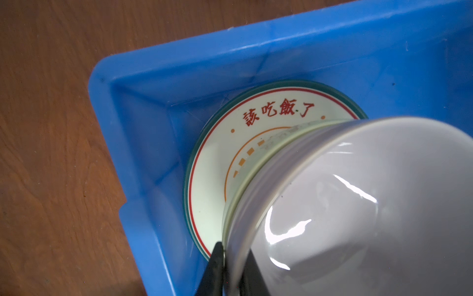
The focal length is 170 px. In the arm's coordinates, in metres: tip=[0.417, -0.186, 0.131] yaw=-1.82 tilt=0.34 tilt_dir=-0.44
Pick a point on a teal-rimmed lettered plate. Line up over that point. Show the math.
Teal-rimmed lettered plate: at (212, 164)
Spot straight below the gripper: (230, 250)
Offset right in the picture ≈ -0.013 m
Offset up in the picture ≈ 0.033 m
Picture right, in the arm's axes = (cos(yaw), sin(yaw)) = (cos(-1.82), sin(-1.82)) = (-0.247, -0.969)
Picture up, in the arm's axes = (-sin(yaw), cos(yaw)) = (0.969, -0.247)
Move = offset right · picture right + offset up · picture up = -0.013 · (-0.247, -0.969) + 0.033 · (0.969, -0.247) = (0.035, 0.004) m
Target = tip + move = (0.417, -0.186) + (0.035, 0.004) = (0.452, -0.182) m
Length of the move = √(0.035² + 0.004²) = 0.035 m
Lined up before moving (within 0.02 m)? 0.035 ≥ 0.02, so no
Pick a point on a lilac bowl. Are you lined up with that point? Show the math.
Lilac bowl: at (358, 205)
Spot straight below the gripper: (230, 250)
Offset right in the picture ≈ 0.098 m
Offset up in the picture ≈ 0.011 m
Picture right, in the arm's axes = (cos(yaw), sin(yaw)) = (cos(-1.82), sin(-1.82)) = (-0.247, -0.969)
Picture up, in the arm's axes = (-sin(yaw), cos(yaw)) = (0.969, -0.247)
Move = offset right · picture right + offset up · picture up = 0.098 · (-0.247, -0.969) + 0.011 · (0.969, -0.247) = (-0.014, -0.098) m
Target = tip + move = (0.417, -0.186) + (-0.014, -0.098) = (0.403, -0.284) m
Length of the move = √((-0.014)² + (-0.098)²) = 0.099 m
Lined up (within 0.02 m)? 0.099 ≥ 0.02, so no
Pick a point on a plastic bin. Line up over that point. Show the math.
Plastic bin: at (110, 110)
Spot straight below the gripper: (230, 250)
Offset right in the picture ≈ -0.067 m
Offset up in the picture ≈ 0.075 m
Picture right, in the arm's axes = (cos(yaw), sin(yaw)) = (cos(-1.82), sin(-1.82)) = (-0.247, -0.969)
Picture up, in the arm's axes = (-sin(yaw), cos(yaw)) = (0.969, -0.247)
Move = offset right · picture right + offset up · picture up = -0.067 · (-0.247, -0.969) + 0.075 · (0.969, -0.247) = (0.089, 0.046) m
Target = tip + move = (0.417, -0.186) + (0.089, 0.046) = (0.506, -0.140) m
Length of the move = √(0.089² + 0.046²) = 0.100 m
Lined up before moving (within 0.02 m)? 0.100 ≥ 0.02, so no
